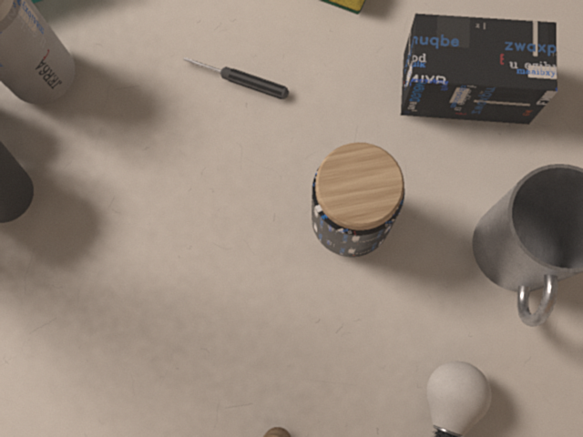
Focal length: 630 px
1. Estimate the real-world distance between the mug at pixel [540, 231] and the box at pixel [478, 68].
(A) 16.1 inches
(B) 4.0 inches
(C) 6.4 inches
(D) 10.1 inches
(C) 6.4 inches
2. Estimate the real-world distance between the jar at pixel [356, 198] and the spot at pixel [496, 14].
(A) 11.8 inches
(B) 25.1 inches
(A) 11.8 inches
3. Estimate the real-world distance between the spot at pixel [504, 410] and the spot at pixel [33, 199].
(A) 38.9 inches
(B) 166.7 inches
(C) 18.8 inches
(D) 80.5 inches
(C) 18.8 inches
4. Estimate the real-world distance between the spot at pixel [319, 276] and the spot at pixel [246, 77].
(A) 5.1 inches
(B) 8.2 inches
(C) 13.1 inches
(B) 8.2 inches
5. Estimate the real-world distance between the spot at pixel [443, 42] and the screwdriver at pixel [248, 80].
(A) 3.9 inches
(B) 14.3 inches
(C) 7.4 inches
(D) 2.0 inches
(C) 7.4 inches
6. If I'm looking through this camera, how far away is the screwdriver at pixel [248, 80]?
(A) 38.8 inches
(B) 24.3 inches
(B) 24.3 inches
